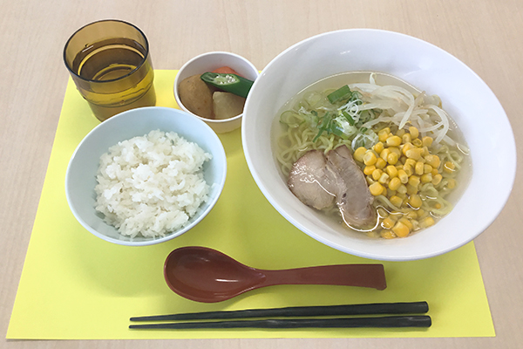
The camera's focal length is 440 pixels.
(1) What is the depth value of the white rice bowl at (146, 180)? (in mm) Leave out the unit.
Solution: 343
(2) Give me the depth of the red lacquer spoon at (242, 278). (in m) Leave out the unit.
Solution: 0.337
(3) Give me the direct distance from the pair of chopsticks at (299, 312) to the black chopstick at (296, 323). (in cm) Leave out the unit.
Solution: 0.8
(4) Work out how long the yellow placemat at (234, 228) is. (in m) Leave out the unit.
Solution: 0.355
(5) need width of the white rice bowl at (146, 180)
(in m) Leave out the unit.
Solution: 0.129
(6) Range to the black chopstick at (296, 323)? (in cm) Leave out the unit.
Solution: 32.1
